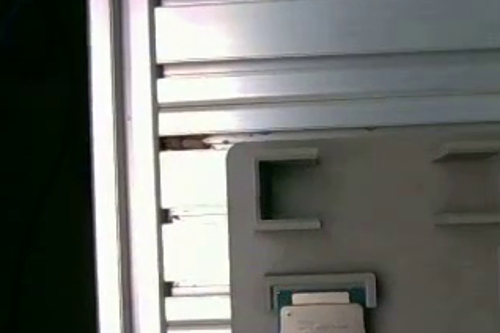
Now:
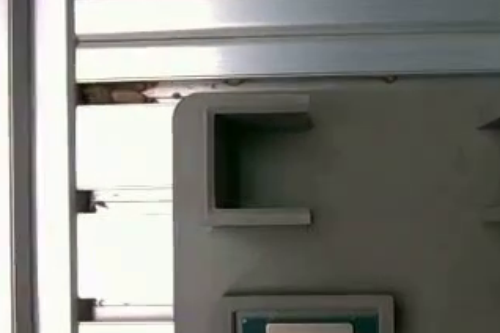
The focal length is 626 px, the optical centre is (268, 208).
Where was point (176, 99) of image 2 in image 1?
[227, 145]
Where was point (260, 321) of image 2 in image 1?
[288, 292]
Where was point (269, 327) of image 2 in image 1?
[294, 296]
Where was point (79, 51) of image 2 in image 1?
[160, 114]
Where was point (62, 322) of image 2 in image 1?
[153, 298]
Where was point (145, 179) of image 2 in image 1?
[206, 200]
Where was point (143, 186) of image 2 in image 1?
[205, 204]
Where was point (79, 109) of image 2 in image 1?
[161, 154]
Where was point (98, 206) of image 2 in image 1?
[174, 219]
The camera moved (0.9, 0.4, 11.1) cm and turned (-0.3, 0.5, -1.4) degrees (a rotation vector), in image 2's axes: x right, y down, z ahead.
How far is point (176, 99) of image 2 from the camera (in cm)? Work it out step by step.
Match in image 1: (227, 145)
Lens distortion: small
With the camera's turn undone = (227, 145) rotated by (0.3, -0.5, 1.4) degrees = (223, 141)
Shift in x = 223 − 176 = 47 px
Pixels from centre = 223 − 268 = -45 px
Depth = (focal length × move right − pixels from centre × move ahead) / shift = (626 × 0.9 − (-45) × 11.1) / 47 = (563.4 − (-499.5)) / 47 = 1062.9 / 47 = 22.6 cm
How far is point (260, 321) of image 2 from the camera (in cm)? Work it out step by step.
Match in image 1: (288, 292)
Lens distortion: small
With the camera's turn undone = (288, 292) rotated by (0.3, -0.5, 1.4) degrees = (281, 289)
Shift in y = 289 − 321 = -32 px
Pixels from centre = 289 − 208 = 81 px
Depth = (focal length × move down − pixels from centre × move ahead) / shift = (626 × 0.4 − 81 × 11.1) / (-32) = (250.4 − 899.1) / (-32) = -648.7 / (-32) = 20.3 cm
